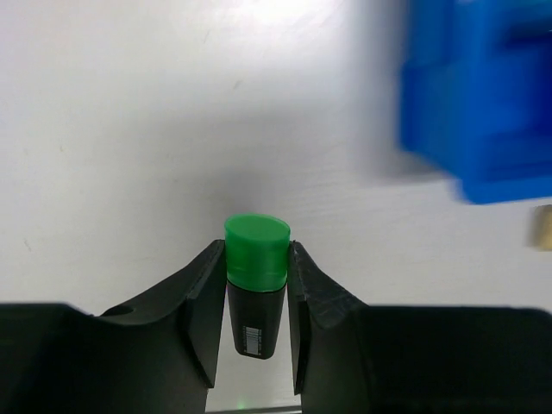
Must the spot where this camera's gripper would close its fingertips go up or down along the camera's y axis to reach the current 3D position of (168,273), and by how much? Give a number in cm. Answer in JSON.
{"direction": "down", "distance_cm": 3.3}

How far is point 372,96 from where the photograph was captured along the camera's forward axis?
0.715 ft

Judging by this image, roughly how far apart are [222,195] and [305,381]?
21.6cm

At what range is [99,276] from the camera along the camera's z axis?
264 mm

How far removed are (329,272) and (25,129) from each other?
0.236 metres

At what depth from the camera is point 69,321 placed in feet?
0.115

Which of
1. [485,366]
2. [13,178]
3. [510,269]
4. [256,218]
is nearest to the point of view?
[485,366]

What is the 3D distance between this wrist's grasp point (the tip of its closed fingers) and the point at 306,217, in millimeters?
107

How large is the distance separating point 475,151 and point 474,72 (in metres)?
0.034

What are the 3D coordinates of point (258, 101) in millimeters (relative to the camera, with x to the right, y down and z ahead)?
(-7, -70, 217)

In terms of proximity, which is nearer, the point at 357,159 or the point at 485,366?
the point at 485,366

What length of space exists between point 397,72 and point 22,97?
23.7 cm

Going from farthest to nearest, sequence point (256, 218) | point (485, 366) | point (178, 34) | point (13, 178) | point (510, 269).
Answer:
point (510, 269), point (13, 178), point (178, 34), point (256, 218), point (485, 366)

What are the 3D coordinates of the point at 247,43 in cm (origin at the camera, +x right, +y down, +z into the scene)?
(-1.3, -10.1, 20.3)

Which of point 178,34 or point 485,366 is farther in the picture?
point 178,34

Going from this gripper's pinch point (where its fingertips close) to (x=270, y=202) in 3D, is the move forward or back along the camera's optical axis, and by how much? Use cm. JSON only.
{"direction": "forward", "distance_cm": 9.5}

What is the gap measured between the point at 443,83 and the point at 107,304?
0.278 meters

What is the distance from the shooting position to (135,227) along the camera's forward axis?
24.8 centimetres

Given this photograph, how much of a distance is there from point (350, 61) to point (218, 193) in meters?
0.122

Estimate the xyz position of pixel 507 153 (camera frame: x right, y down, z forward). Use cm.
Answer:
(13.3, -3.2, 18.7)

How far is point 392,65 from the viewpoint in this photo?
211 mm

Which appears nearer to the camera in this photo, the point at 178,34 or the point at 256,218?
the point at 256,218

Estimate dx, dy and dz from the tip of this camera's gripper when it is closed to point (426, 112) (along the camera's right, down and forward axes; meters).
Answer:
(0.086, -0.067, 0.023)

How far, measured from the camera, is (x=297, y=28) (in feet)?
0.659

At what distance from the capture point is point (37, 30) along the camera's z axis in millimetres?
196

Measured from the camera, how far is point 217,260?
0.115 m

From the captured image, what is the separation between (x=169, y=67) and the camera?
20.7cm
